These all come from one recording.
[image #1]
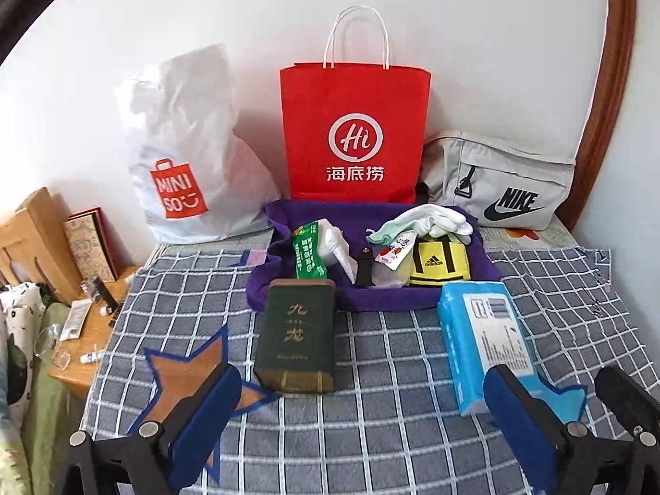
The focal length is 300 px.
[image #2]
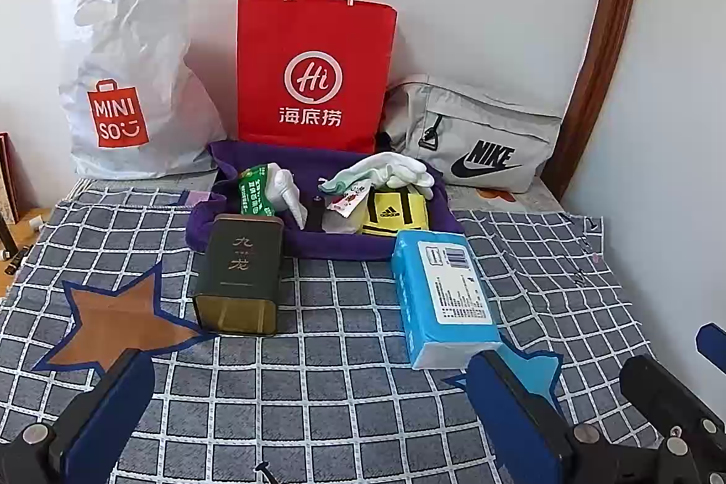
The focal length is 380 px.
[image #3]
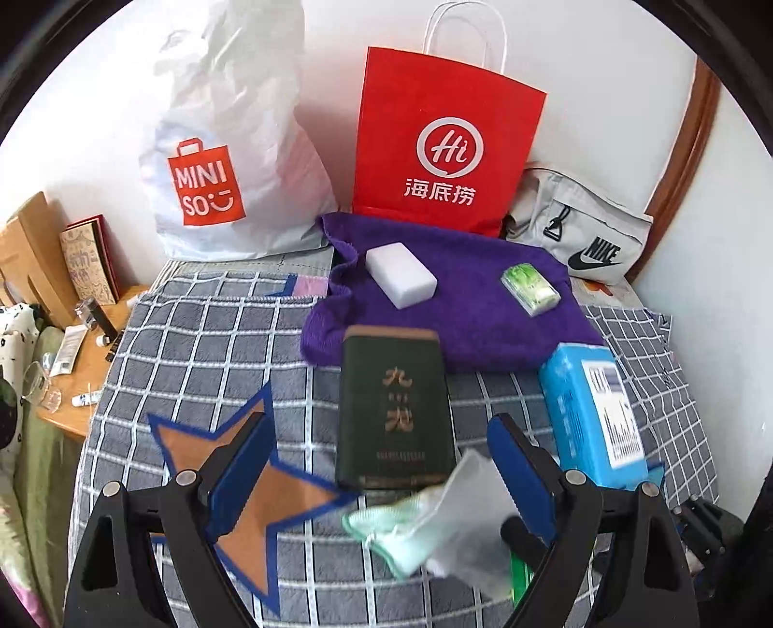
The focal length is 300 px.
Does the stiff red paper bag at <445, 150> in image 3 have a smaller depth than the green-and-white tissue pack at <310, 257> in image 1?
yep
